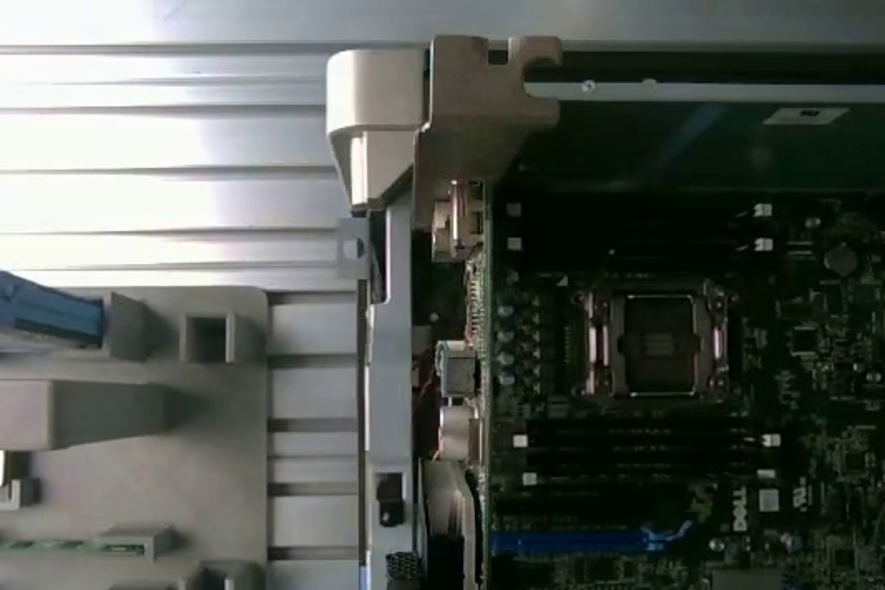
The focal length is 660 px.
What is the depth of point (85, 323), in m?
0.350
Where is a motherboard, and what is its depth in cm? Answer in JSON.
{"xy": [681, 474], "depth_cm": 38.9}
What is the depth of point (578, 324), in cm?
39.3
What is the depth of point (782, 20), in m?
0.419
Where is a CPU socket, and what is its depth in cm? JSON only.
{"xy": [655, 329], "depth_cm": 39.2}
